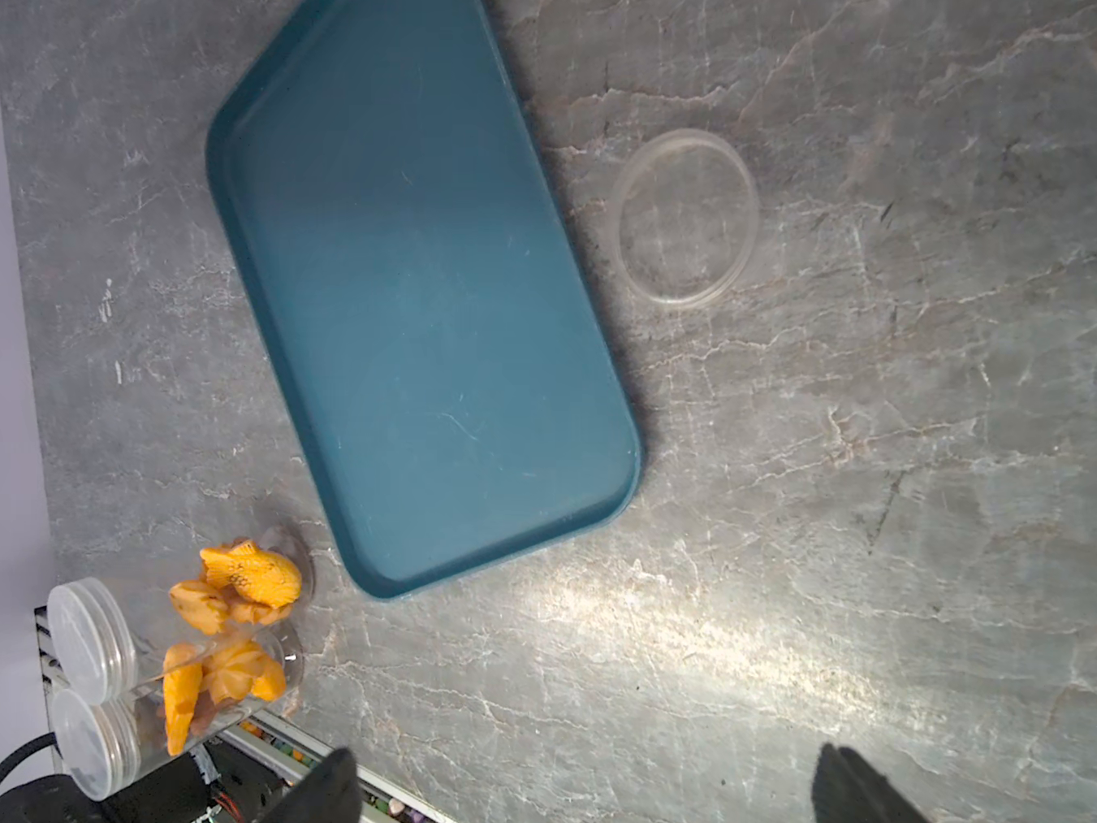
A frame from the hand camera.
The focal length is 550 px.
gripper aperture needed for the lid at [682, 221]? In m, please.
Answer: 0.068 meters
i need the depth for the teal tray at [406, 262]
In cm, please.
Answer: 30.7 centimeters
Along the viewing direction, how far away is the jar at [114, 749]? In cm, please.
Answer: 30.7 centimeters
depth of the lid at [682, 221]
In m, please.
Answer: 0.239 meters
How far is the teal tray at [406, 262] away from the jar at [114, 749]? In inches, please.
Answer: 12.0 inches
